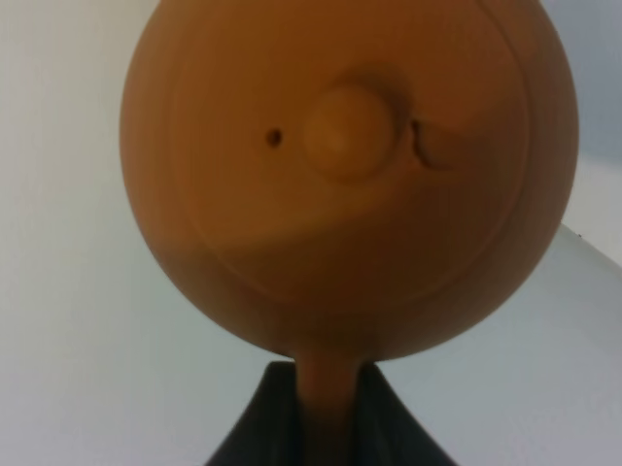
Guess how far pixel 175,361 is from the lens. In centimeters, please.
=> 32.4 cm
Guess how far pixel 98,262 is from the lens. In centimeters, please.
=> 31.8 cm
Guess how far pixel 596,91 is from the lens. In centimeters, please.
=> 19.9 cm
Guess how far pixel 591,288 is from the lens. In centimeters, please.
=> 29.7 cm
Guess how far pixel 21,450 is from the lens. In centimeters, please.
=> 31.3 cm
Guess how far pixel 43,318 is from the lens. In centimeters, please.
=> 31.4 cm
